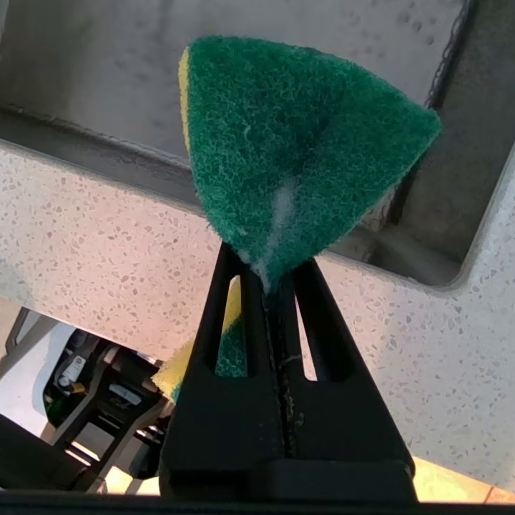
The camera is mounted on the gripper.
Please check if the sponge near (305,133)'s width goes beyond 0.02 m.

Yep.

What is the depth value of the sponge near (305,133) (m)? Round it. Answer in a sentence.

The z-distance from the camera to the sponge near (305,133) is 0.10 m.

